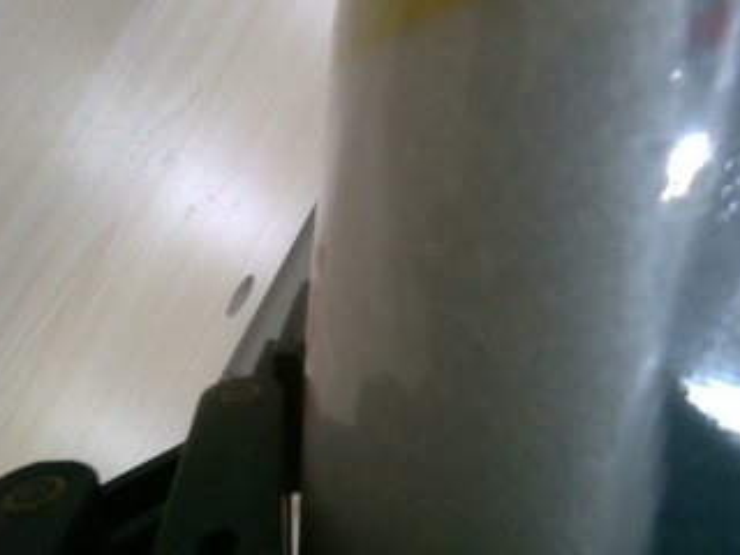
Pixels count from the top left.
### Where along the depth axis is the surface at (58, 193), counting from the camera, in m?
Roughly 0.231 meters.

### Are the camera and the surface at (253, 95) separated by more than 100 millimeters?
Yes

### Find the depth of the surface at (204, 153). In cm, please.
Around 33.6 centimeters.

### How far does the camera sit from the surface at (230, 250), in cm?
I'd estimate 45.6 centimeters.

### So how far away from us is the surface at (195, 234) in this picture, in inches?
Close to 15.0 inches.

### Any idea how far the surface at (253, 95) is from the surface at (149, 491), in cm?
I get 33.1 centimeters.

